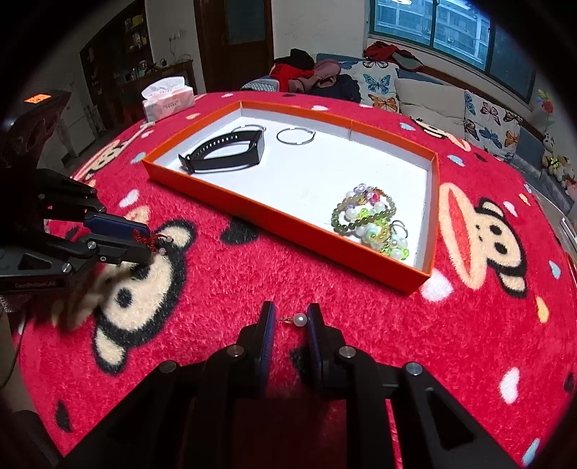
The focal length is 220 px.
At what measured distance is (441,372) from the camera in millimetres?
102

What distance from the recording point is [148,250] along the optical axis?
5.56 inches

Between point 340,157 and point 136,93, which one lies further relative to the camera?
point 136,93

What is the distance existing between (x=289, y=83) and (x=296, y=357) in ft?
4.821

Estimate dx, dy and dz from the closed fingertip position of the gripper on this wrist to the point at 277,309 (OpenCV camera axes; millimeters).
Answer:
(-9, 2, 6)

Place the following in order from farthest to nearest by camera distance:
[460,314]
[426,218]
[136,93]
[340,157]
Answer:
1. [136,93]
2. [340,157]
3. [426,218]
4. [460,314]

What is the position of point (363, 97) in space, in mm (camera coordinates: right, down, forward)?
(510, -1033, 1198)

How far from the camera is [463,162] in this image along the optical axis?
9.88 inches

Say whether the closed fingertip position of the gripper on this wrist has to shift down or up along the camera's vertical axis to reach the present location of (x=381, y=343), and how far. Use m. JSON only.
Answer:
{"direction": "down", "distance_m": 0.022}

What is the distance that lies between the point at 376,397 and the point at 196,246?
0.508 feet

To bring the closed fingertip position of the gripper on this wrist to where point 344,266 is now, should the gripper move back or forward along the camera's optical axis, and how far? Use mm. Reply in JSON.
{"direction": "forward", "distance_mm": 25}

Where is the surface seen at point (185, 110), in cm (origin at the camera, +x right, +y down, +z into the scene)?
(-23.9, -32.1, 39.9)

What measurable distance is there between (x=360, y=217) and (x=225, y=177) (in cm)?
13.8

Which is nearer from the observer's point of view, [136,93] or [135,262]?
[135,262]

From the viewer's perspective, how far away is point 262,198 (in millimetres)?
193

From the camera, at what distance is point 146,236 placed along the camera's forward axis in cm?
15.6

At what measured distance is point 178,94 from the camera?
0.359 meters

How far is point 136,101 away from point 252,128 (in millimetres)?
2523

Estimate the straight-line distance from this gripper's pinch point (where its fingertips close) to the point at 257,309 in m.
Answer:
0.021

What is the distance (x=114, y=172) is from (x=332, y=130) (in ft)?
1.101

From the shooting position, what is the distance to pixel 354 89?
111.5 cm

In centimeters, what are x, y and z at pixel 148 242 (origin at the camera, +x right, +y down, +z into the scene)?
(-11.4, -0.5, 15.5)

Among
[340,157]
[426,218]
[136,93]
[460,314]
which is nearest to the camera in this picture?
[460,314]

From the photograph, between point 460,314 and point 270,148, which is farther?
point 270,148

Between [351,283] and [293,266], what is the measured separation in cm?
4.3

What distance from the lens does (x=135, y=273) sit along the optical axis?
0.484 feet

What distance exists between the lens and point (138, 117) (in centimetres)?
179.8
